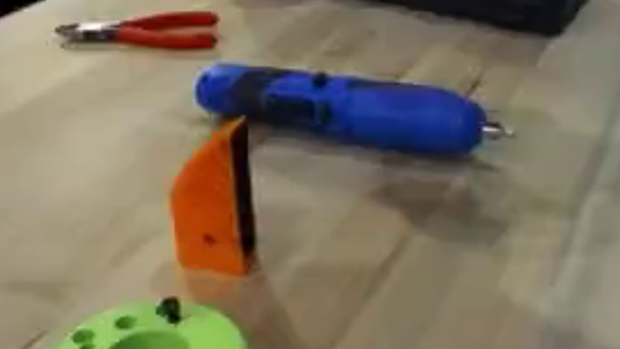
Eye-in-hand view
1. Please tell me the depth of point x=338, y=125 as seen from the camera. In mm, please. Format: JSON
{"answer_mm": 585}
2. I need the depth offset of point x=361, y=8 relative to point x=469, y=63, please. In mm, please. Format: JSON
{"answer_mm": 119}
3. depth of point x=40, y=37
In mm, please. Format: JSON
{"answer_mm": 769}
